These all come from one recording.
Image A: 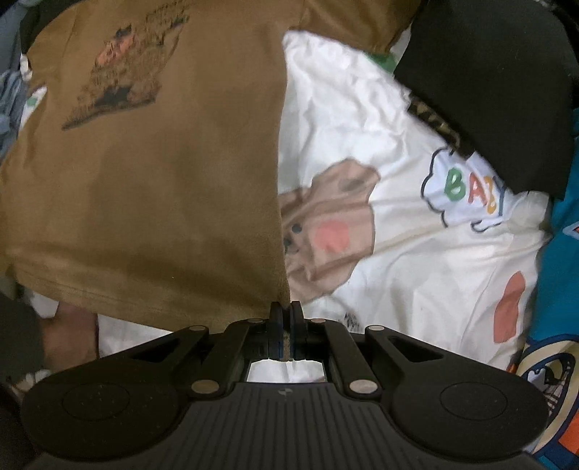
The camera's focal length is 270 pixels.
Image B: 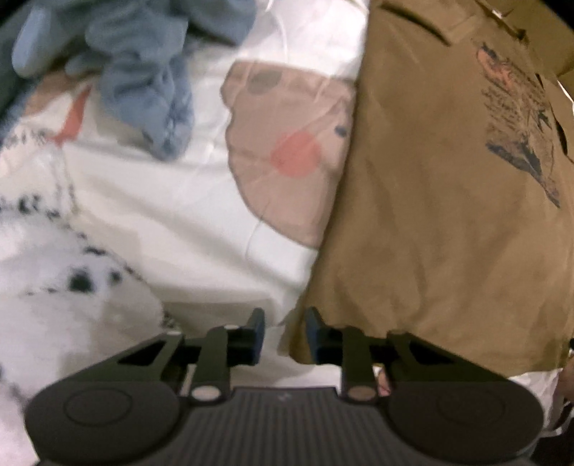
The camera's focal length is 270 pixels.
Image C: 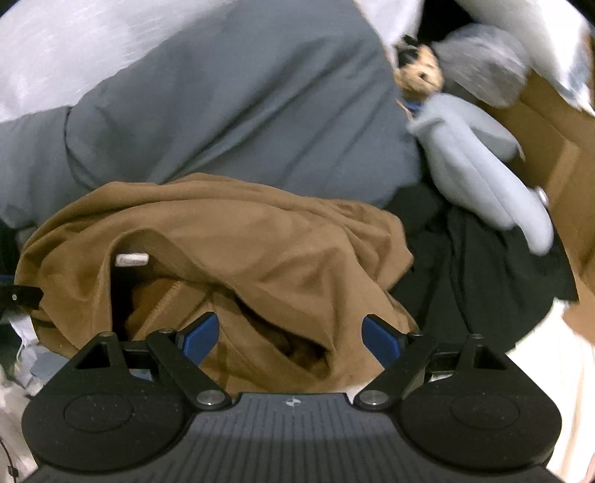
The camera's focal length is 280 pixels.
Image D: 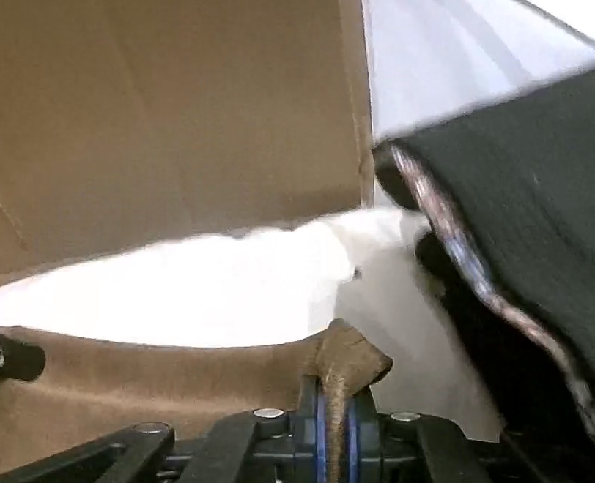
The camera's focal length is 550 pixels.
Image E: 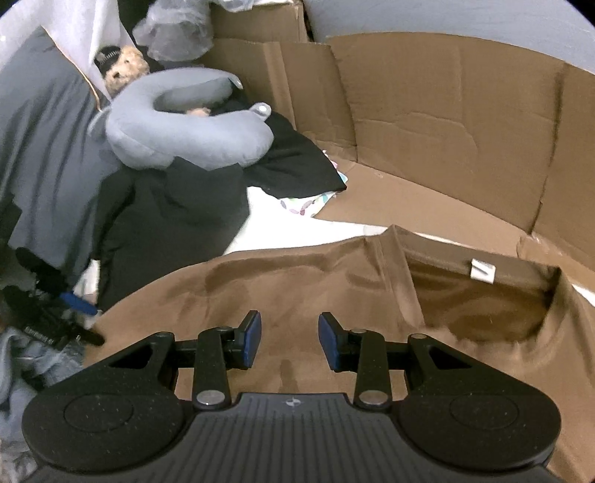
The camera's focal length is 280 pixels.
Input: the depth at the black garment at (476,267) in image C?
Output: About 27.3 cm
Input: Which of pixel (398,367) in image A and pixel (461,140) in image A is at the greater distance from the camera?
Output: Pixel (461,140) in image A
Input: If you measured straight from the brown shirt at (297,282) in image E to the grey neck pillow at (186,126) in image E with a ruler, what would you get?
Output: About 24.5 cm
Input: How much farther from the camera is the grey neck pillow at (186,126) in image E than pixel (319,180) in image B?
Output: 12.2 cm
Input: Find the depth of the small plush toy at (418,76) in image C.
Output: About 36.5 cm
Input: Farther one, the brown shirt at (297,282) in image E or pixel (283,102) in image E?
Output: Pixel (283,102) in image E
